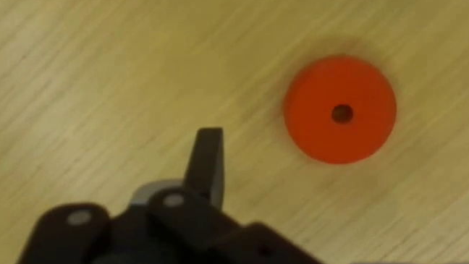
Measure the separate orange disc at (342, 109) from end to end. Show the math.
Actual size ≈ 3.7 cm
Edge pixels: (284, 109), (396, 109)
Size in pixels = 396 − 284 = 112 px
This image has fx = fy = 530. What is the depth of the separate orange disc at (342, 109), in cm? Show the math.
Distance = focal length × actual size / size in pixels = 530 × 3.7 / 112 = 17.5 cm
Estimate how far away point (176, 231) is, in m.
0.105
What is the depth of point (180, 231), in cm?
10.4
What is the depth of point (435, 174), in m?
0.192
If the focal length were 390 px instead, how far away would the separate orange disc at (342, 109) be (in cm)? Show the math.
Distance = focal length × actual size / size in pixels = 390 × 3.7 / 112 = 12.9 cm
